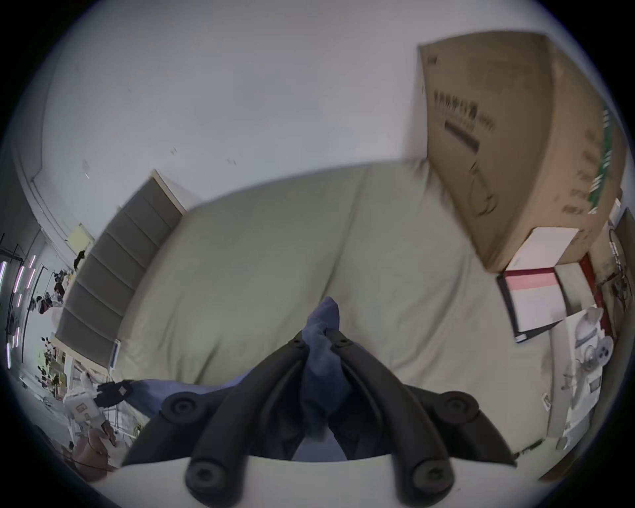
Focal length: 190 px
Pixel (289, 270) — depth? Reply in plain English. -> I'd estimate 19.1 in.
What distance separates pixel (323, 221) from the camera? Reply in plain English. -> That's 22.5 in.
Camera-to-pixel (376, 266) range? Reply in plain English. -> About 16.6 in.
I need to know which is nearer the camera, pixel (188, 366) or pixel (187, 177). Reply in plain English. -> Pixel (188, 366) is closer to the camera.
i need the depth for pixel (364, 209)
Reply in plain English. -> About 21.9 in.
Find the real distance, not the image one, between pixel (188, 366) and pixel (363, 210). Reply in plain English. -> It comes to 26.9 in.
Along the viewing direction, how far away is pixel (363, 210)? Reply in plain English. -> Estimated at 21.8 in.
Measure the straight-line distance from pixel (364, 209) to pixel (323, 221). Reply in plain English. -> I'd say 5.2 in.
